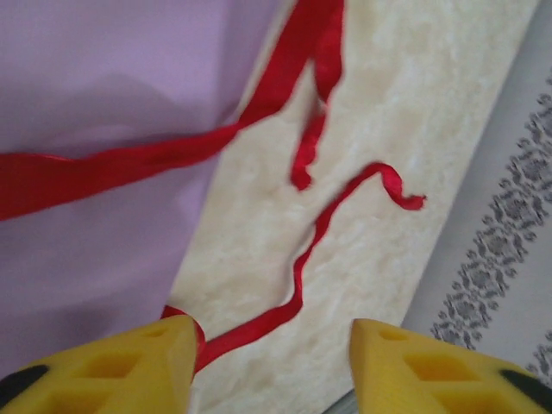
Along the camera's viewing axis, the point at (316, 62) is 20.8 centimetres out.
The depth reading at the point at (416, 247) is 47.4 centimetres.
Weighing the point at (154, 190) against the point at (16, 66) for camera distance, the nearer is the point at (16, 66).
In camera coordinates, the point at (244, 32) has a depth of 16.8 centimetres.
